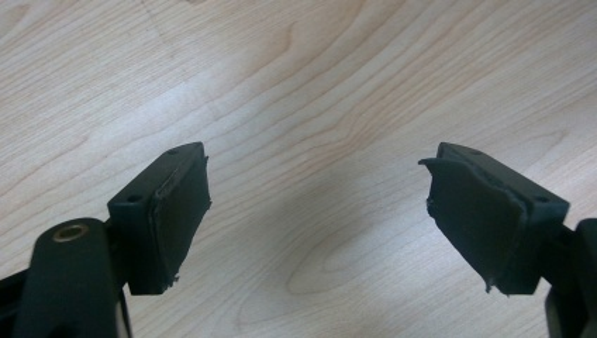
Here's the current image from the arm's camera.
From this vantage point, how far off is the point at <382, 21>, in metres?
0.180

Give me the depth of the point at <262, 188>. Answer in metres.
0.167

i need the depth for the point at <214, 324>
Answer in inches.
6.2

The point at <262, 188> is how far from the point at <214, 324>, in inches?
2.9

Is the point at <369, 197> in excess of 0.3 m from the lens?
Nope

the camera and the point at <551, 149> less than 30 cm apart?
Yep

